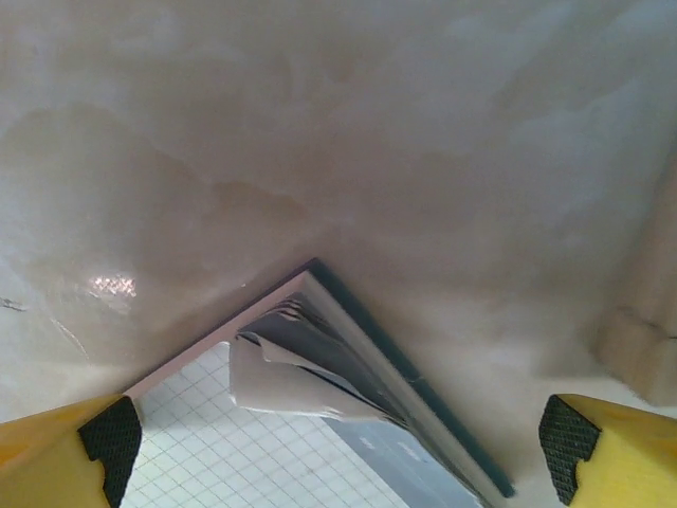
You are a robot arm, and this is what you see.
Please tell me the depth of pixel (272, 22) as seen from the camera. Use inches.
2.9 inches
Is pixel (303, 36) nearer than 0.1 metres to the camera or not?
Yes
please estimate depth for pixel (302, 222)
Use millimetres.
88 millimetres
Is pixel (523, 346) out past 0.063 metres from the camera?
Yes
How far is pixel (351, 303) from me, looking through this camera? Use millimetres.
96 millimetres
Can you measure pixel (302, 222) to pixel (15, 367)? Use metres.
0.085 metres
